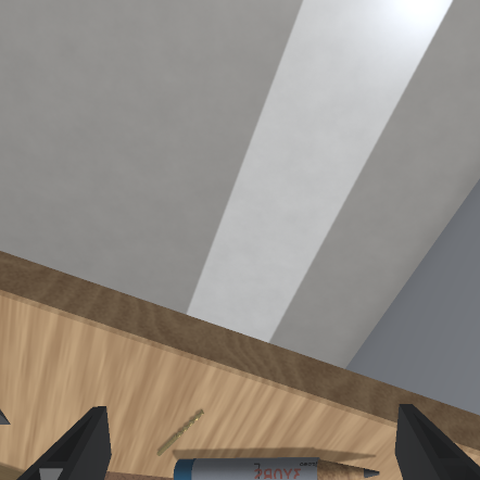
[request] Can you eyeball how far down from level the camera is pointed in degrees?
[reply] 53
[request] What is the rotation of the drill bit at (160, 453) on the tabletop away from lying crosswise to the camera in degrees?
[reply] 58
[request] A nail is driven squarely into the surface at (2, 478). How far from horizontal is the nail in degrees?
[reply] 0
